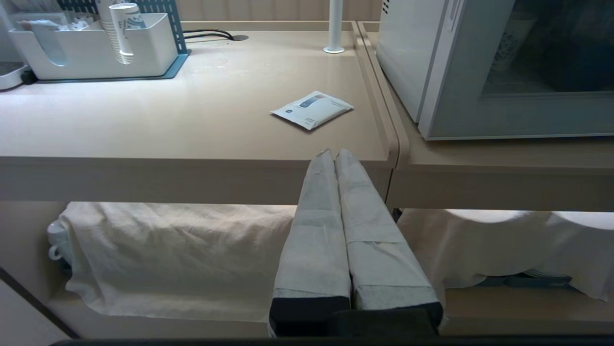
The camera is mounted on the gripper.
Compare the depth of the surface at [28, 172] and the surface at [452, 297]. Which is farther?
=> surface at [452, 297]
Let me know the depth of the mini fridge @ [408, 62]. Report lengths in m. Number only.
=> 0.540
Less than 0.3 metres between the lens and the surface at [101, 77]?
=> no
